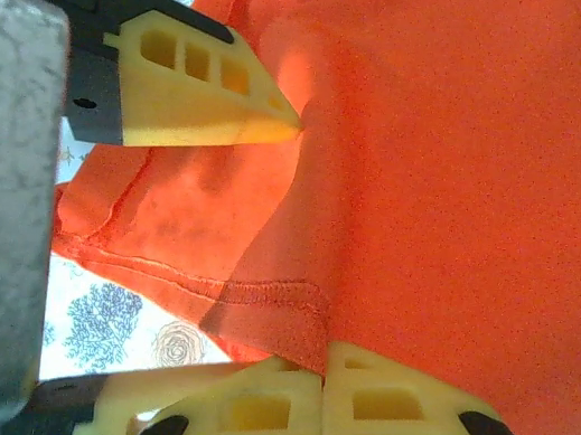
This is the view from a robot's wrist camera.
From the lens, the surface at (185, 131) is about 14.9 centimetres away.
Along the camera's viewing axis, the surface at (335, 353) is 8.4 centimetres out.
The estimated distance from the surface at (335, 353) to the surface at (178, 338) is 21.8 centimetres.
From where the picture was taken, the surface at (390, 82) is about 24.8 centimetres away.
